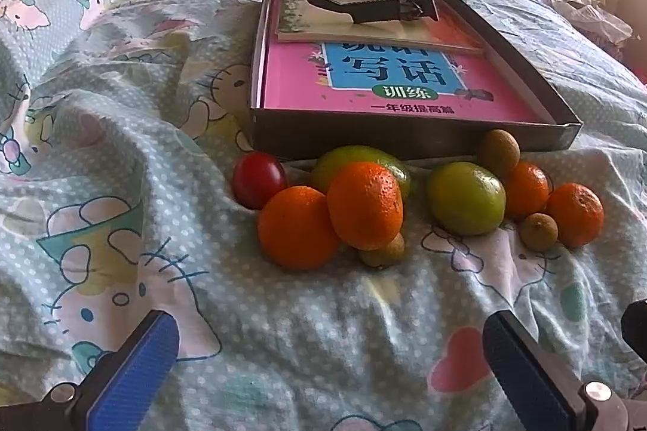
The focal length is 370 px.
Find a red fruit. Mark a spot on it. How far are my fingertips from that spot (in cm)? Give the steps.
Where the fingertips would meet: at (333, 302), depth: about 13.1 cm
Red fruit: at (258, 180), depth: about 18.7 cm
Forward = object depth - fingertip depth = 18.7 - 13.1 = 5.6 cm
Right of the fingertips: about -3.9 cm
Down from the fingertips: about -4.8 cm
Total distance = sqrt(forward^2 + right^2 + down^2) = sqrt(5.6^2 + (-3.9)^2 + (-4.8)^2) = 8.3 cm
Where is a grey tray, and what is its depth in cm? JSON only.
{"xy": [416, 142], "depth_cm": 21.0}
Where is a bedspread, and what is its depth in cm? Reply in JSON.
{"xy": [39, 148], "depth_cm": 21.7}
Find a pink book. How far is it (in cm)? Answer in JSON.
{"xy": [386, 83], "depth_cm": 27.3}
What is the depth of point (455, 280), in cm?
17.3
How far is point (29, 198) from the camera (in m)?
0.157
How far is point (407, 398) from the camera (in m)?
0.145
